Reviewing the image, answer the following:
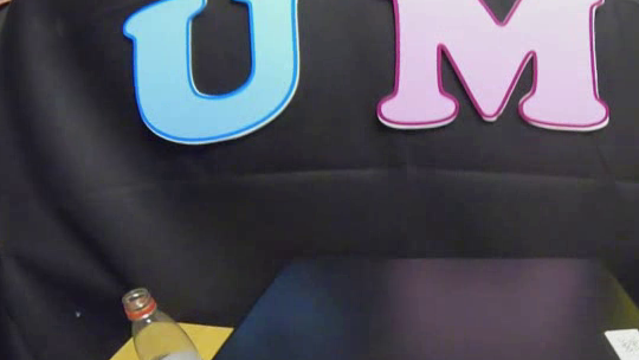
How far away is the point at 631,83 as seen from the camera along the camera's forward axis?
465mm

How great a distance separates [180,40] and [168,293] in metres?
0.567

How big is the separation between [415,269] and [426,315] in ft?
0.290

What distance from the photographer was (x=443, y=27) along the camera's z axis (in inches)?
20.87

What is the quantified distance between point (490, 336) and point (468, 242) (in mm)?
368

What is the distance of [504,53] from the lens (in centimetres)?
50.9

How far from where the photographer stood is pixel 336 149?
60.5 cm

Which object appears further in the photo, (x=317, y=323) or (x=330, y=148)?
(x=330, y=148)

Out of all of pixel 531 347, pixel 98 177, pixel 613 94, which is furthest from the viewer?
pixel 98 177

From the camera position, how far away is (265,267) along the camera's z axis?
0.672 m

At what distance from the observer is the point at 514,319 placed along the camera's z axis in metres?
0.247

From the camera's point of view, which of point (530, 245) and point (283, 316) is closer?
point (283, 316)

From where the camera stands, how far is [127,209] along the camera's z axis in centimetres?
71.6

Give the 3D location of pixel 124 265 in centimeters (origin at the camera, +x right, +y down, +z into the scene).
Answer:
(-44.4, 18.3, 74.7)

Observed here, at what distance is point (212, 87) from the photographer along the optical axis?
63.2cm

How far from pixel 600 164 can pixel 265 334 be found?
576mm

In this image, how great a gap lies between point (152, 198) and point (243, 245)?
0.220 m

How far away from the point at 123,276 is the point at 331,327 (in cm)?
66.5

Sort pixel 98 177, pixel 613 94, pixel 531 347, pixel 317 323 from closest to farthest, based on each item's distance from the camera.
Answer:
pixel 531 347, pixel 317 323, pixel 613 94, pixel 98 177

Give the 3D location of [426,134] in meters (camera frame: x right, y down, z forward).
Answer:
(0.159, -0.083, 0.568)

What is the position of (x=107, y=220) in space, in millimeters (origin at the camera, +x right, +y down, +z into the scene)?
(-470, 68, 731)

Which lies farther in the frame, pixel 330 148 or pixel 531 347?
pixel 330 148

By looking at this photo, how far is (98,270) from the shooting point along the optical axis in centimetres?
74.8
